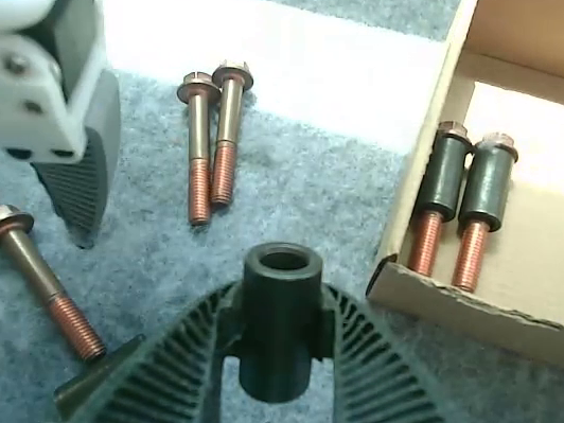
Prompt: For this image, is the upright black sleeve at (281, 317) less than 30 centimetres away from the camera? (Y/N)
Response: Y.

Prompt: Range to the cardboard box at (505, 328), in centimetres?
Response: 15.7 centimetres.

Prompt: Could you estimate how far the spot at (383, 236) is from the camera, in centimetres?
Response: 19.4 centimetres.

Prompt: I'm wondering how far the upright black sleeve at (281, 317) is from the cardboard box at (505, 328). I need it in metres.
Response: 0.090 metres.

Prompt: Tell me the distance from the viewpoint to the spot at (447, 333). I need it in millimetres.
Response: 187 millimetres.

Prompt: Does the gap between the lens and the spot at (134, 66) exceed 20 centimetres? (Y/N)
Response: Y.

